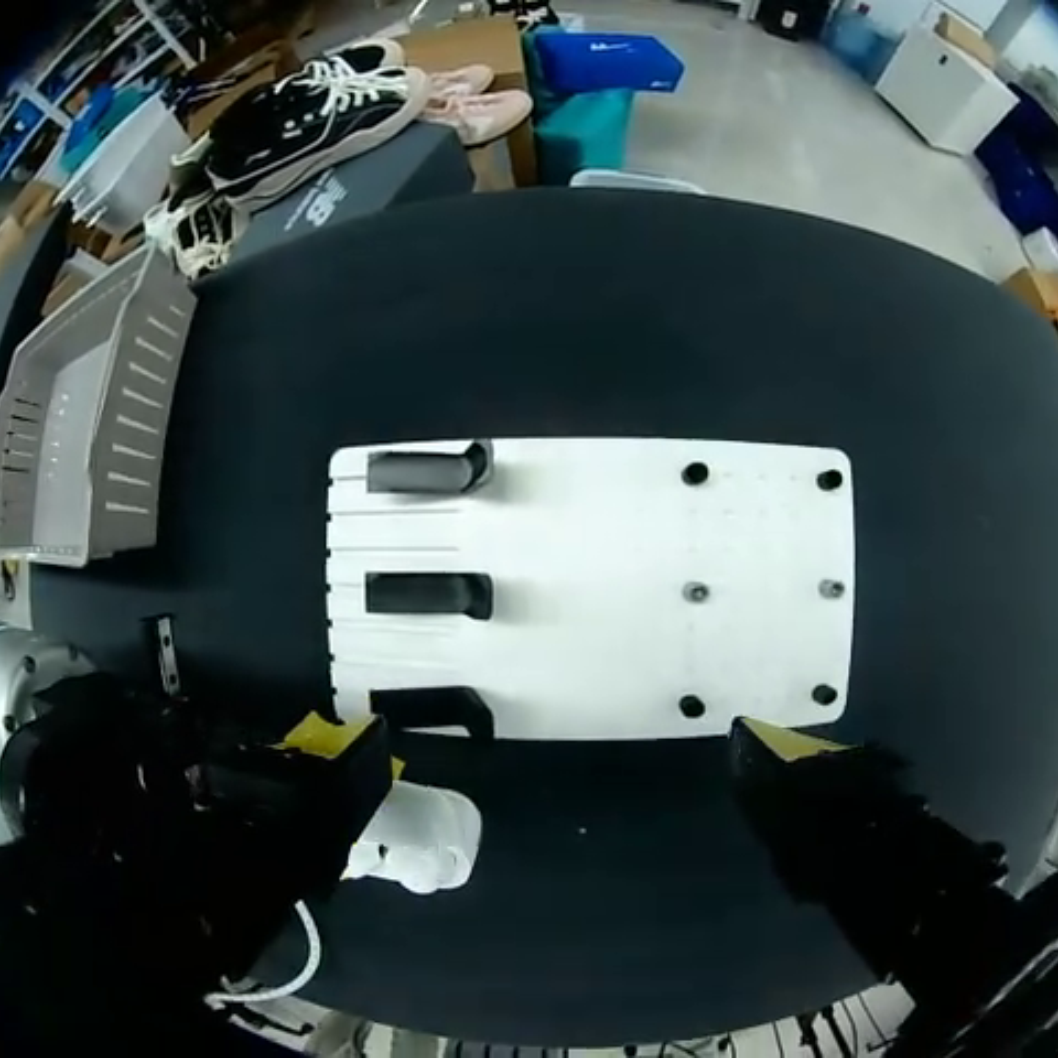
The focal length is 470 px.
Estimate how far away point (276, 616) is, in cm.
25.0
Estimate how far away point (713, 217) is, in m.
0.242
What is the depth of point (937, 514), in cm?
23.2
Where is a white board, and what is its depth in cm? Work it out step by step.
Location: (587, 530)
Opposite edges: (590, 439), (590, 737)
Size in pixels = 737 − 439 = 298 px
Actual size ≈ 15.7 cm
Depth = focal length × actual size / size in pixels = 470 × 15.7 / 298 = 24.8 cm
